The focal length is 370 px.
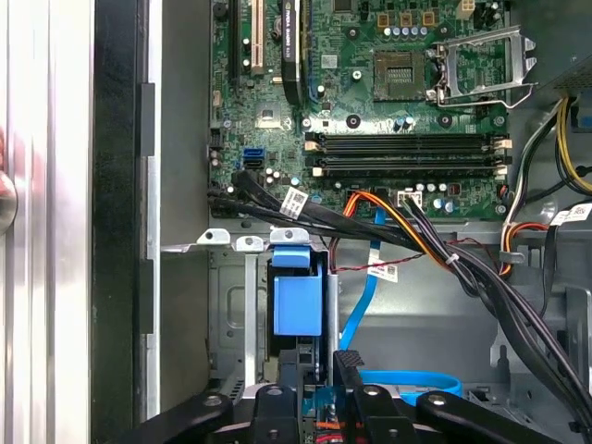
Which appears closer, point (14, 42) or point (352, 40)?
point (352, 40)

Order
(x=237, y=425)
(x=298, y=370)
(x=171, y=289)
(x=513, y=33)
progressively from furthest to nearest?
1. (x=513, y=33)
2. (x=171, y=289)
3. (x=298, y=370)
4. (x=237, y=425)

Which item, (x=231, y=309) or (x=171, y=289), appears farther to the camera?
(x=231, y=309)

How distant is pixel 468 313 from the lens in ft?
1.022

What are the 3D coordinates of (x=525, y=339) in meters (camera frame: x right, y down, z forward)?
(0.124, 0.060, 0.194)

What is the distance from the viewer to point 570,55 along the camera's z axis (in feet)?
0.768

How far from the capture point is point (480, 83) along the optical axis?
0.294 metres

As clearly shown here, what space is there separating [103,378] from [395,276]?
0.613 feet

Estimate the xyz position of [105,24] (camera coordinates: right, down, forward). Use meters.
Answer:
(-0.079, -0.084, 0.152)

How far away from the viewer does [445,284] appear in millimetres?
314

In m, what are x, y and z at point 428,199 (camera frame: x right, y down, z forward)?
(0.108, -0.021, 0.294)

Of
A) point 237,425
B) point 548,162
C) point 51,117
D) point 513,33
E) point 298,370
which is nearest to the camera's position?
point 237,425

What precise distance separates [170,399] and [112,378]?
0.079m

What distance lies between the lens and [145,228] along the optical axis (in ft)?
0.513

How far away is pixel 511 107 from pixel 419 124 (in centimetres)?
6.7

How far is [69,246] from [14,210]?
0.203ft

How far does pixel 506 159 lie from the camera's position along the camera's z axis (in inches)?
10.91

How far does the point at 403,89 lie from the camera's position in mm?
300

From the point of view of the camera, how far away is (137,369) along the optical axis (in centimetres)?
15.2

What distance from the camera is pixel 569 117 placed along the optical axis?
0.302 meters

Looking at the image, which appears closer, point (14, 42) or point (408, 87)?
point (408, 87)

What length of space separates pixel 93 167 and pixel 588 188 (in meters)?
0.311

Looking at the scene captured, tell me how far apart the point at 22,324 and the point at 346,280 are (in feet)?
0.986
